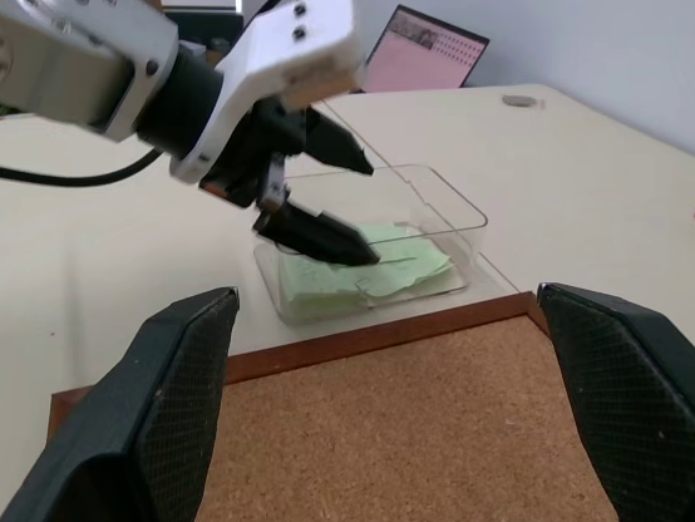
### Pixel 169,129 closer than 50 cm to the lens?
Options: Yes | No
Yes

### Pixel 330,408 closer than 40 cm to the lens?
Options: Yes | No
Yes

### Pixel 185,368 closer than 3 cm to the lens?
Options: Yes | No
No

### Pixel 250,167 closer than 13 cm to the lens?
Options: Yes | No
No

